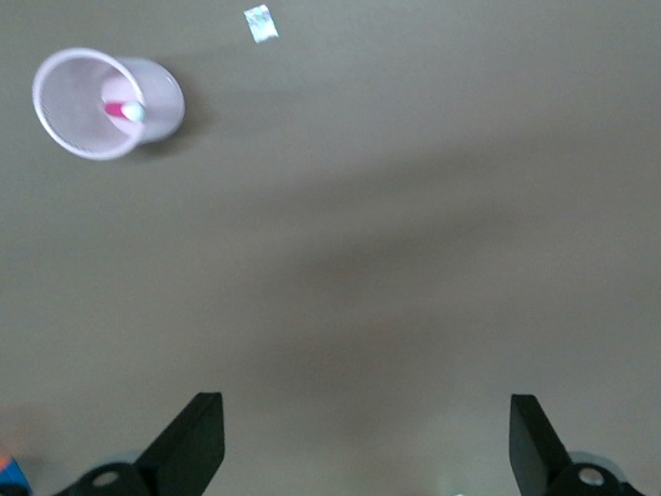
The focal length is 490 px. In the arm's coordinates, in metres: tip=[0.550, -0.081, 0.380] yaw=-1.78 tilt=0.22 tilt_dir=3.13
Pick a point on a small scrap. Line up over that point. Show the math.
Small scrap: pixel (259, 24)
Spot straight below the gripper: (373, 169)
Error right in the image: about -0.110 m
Error up in the image: about 0.151 m
Image right, in the arm's axes = (cos(yaw), sin(yaw)) = (cos(-1.78), sin(-1.78)) = (-0.208, -0.978)
Image up, in the arm's axes = (-sin(yaw), cos(yaw)) = (0.978, -0.208)
Move = error right * image right + error up * image up = -0.110 * (-0.208, -0.978) + 0.151 * (0.978, -0.208) = (0.171, 0.076) m
Goal = tip + move = (0.550, -0.081) + (0.171, 0.076) = (0.721, -0.005) m
Distance to move = sqrt(0.171^2 + 0.076^2) = 0.187 m
Lined up before the move (within 0.02 m)? 0.187 >= 0.02, so no
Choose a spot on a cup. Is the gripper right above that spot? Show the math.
Cup: pixel (66, 119)
Spot straight below the gripper: (373, 169)
Error right in the image: about -0.266 m
Error up in the image: about 0.069 m
Image right, in the arm's axes = (cos(yaw), sin(yaw)) = (cos(-1.78), sin(-1.78)) = (-0.208, -0.978)
Image up, in the arm's axes = (-sin(yaw), cos(yaw)) = (0.978, -0.208)
Move = error right * image right + error up * image up = -0.266 * (-0.208, -0.978) + 0.069 * (0.978, -0.208) = (0.123, 0.246) m
Goal = tip + move = (0.550, -0.081) + (0.123, 0.246) = (0.673, 0.165) m
Distance to move = sqrt(0.123^2 + 0.246^2) = 0.275 m
Lined up (within 0.02 m)? 0.275 >= 0.02, so no
